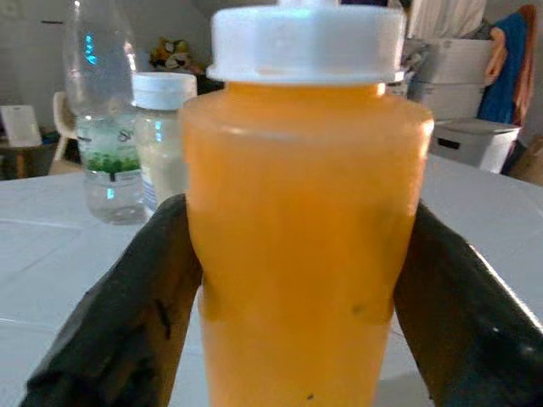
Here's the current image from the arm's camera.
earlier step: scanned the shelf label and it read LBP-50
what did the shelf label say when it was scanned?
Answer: the shelf label read LBP-50.
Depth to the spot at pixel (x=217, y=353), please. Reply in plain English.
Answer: The range from the camera to the spot at pixel (x=217, y=353) is 8.6 centimetres.
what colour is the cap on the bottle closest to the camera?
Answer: the cap is white.
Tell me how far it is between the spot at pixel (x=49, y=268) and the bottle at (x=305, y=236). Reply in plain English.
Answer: The distance separating the spot at pixel (x=49, y=268) and the bottle at (x=305, y=236) is roughly 26.1 centimetres.
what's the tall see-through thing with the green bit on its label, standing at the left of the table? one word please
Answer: bottle
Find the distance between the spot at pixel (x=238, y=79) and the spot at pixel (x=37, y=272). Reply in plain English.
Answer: The direct distance between the spot at pixel (x=238, y=79) and the spot at pixel (x=37, y=272) works out to 26.0 centimetres.
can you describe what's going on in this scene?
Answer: an orange bottle with a white top is right in front of the camera, between two dark gripper fingers. behind it on a pale table are a clear bottle and a smaller one with a white lid. the background is a cluttered room with pale bins and some cloth hanging on the right.
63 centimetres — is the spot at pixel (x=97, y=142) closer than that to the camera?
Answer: yes
